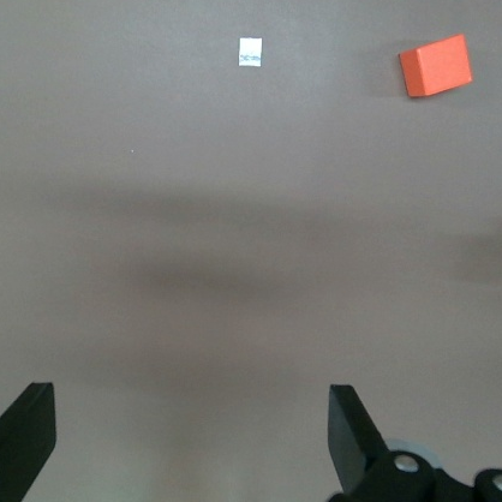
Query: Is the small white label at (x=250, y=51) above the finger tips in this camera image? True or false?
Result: true
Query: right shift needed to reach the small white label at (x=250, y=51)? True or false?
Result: true
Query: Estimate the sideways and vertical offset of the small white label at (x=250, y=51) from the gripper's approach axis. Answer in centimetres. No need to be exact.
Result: right by 4 centimetres / up by 21 centimetres
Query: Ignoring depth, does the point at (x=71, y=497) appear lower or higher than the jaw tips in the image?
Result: lower
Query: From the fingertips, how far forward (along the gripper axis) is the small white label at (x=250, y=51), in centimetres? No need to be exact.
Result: 36 centimetres
